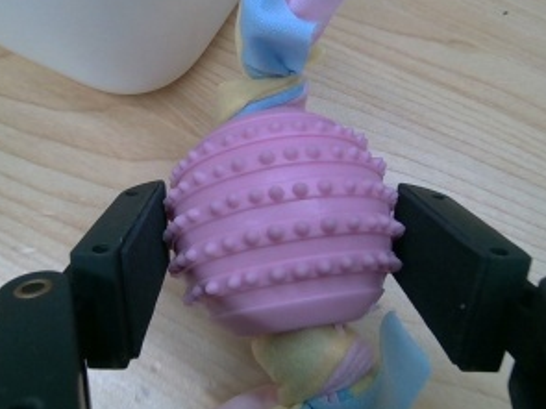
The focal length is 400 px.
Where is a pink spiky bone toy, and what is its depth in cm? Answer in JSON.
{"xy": [284, 228], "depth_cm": 7.6}
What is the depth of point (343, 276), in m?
0.079
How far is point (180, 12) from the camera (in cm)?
12.7
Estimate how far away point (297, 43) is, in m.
0.088
